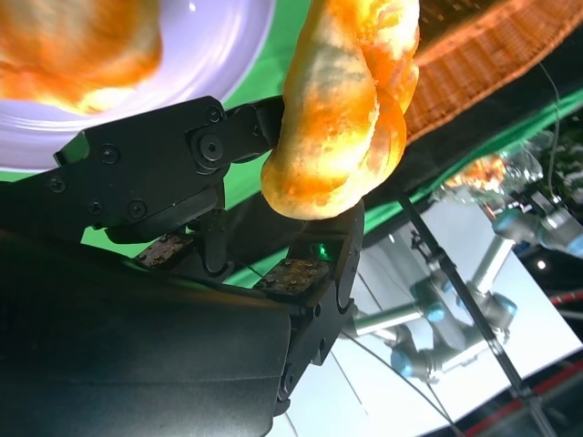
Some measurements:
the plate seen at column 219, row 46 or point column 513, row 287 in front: plate seen at column 219, row 46
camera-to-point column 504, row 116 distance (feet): 3
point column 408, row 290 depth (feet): 5
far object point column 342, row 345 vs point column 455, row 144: point column 342, row 345
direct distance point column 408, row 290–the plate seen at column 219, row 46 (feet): 5
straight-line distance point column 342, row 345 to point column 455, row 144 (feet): 4
